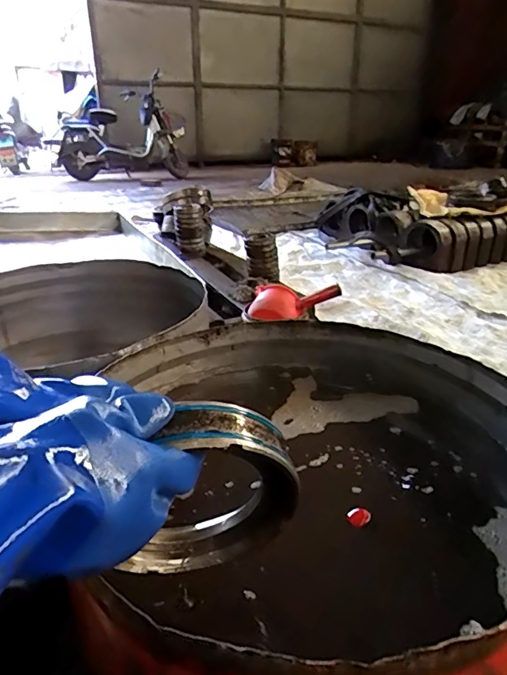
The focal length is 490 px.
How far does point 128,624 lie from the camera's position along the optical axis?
35.9cm

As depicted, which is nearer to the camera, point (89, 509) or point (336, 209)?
point (89, 509)

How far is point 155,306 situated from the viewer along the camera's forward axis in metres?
1.142

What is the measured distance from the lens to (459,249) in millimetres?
1806

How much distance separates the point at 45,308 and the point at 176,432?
0.901 metres

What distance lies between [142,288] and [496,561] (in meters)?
0.893

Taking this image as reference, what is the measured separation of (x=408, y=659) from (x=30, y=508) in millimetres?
256

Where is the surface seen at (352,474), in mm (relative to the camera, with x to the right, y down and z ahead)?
(120, 167, 594)

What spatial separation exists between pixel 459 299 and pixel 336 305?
43.7 centimetres

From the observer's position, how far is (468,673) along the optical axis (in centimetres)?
33.4

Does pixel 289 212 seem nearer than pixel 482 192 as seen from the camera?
No

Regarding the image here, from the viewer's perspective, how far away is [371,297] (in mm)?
1726

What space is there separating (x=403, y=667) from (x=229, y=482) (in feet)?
0.971

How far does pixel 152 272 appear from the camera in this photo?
3.697 feet

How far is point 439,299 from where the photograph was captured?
1.700m

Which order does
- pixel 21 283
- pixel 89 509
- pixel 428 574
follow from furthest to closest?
pixel 21 283
pixel 428 574
pixel 89 509

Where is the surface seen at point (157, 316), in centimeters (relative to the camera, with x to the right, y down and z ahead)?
(-22.6, -4.8, 114.4)

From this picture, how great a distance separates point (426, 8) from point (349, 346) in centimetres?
224.9

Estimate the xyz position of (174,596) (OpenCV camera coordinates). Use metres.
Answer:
(-0.070, 0.230, 0.433)

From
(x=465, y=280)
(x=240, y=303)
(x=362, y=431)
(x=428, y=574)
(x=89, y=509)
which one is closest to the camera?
(x=89, y=509)

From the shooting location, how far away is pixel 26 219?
7.069 feet

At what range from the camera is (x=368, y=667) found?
0.305 metres

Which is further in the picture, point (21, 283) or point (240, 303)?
point (240, 303)
